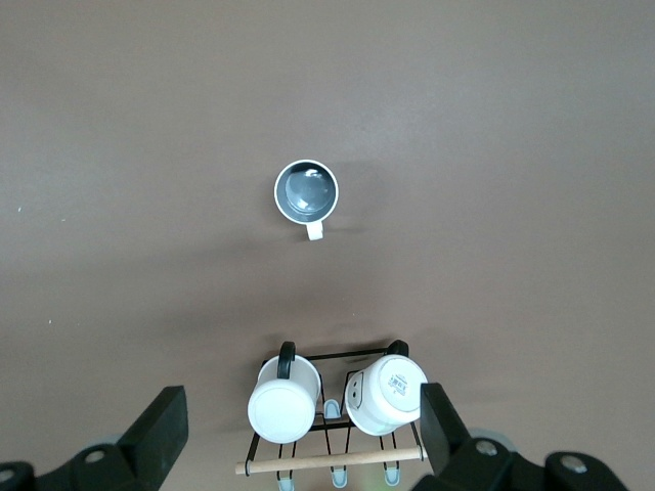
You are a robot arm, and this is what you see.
Distance from the fingertips to the cup near 288,389: 14 in.
